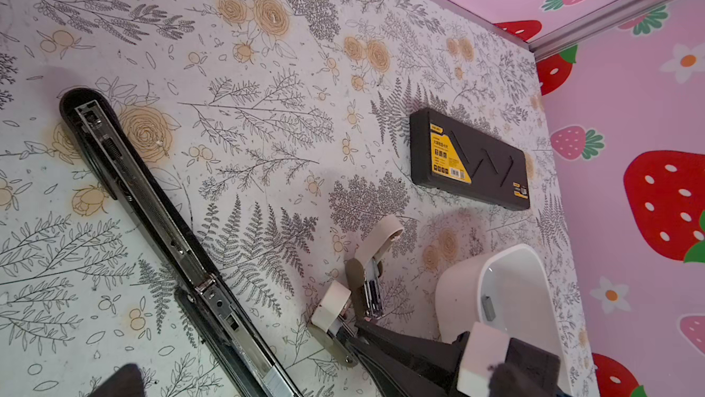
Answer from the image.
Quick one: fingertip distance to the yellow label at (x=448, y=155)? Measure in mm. Approximately 391 mm.
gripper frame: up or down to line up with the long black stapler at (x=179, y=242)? In gripper coordinates, pointing straight at the long black stapler at (x=179, y=242) requires the gripper to move down.
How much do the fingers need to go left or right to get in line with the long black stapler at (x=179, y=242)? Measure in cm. Maybe 9.3 cm to the left.
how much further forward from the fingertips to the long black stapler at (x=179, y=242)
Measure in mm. About 137 mm along the axis.
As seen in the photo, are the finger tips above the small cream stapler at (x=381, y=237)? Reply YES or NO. NO.
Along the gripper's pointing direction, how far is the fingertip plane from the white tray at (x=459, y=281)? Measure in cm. Around 23.8 cm to go.
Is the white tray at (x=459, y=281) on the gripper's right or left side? Right!
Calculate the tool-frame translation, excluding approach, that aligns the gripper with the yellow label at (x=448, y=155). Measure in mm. To line the gripper up with the yellow label at (x=448, y=155) in its own frame, it should move 165 mm to the right and 85 mm down.
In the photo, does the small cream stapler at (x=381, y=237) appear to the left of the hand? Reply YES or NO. NO.
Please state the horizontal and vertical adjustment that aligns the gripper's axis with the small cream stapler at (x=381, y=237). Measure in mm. It's 56 mm to the right and 93 mm down in the gripper's frame.
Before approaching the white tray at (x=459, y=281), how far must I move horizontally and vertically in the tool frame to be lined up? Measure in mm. In the gripper's frame, pointing the fingers straight at the white tray at (x=459, y=281) calls for a shift of 157 mm to the right and 180 mm down.
